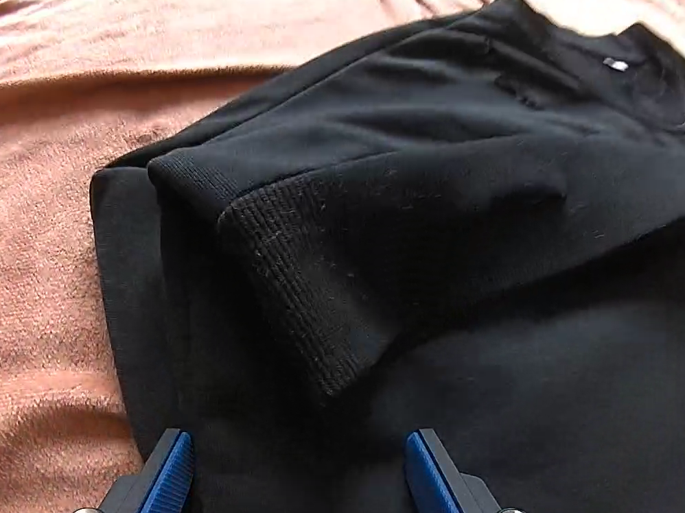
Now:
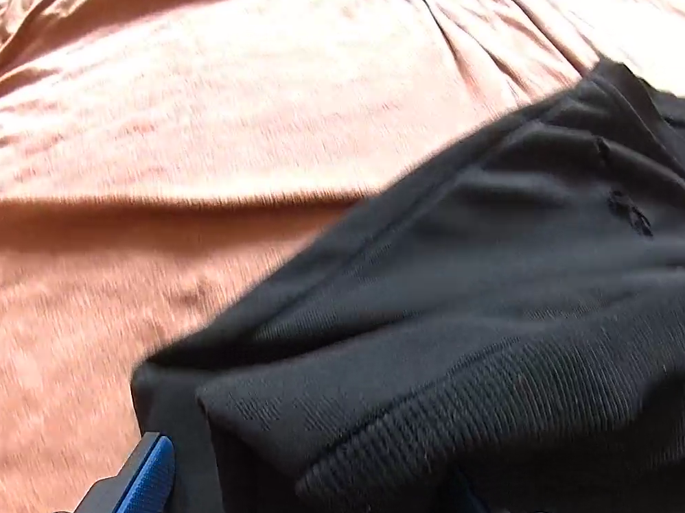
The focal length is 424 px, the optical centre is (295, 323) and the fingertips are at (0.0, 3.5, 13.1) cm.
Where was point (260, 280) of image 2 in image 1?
[202, 117]
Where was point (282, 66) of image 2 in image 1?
out of view
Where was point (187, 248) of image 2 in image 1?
[145, 106]
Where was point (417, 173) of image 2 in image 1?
[334, 53]
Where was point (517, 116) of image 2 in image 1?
[421, 24]
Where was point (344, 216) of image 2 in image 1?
[273, 79]
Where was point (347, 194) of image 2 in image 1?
[278, 68]
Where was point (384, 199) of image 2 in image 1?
[306, 69]
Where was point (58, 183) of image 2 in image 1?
[38, 73]
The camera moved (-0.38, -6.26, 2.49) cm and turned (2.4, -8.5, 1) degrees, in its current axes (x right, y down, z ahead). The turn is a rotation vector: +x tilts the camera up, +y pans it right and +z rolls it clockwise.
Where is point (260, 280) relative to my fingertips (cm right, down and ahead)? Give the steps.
Match in image 1: (202, 117)
Lens distortion: too large to triangulate
Depth by eye ~ 13.6 cm
Right of the camera = (x - centre x) * depth / focal length = (260 - 295) * 13.6 / 424 = -1.1 cm
Down from the camera = (y - centre y) * depth / focal length = (280 - 323) * 13.6 / 424 = -1.4 cm
From the fingertips = (right, down, depth) - fingertips = (-1.1, -1.4, 13.6) - (0.0, 3.5, 13.1) = (-1.1, -4.9, 0.5) cm
Would closing now pinch that exact spot? no
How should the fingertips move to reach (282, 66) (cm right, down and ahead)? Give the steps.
Match in image 1: out of view, so can't triangulate
Depth by eye ~ 18.5 cm
Right of the camera ~ -0.7 cm
Down from the camera ~ -13.0 cm
From the fingertips = (right, down, depth) - fingertips = (-0.7, -13.0, 18.5) - (0.0, 3.5, 13.1) = (-0.7, -16.5, 5.4) cm
Would closing now pinch that exact spot? no
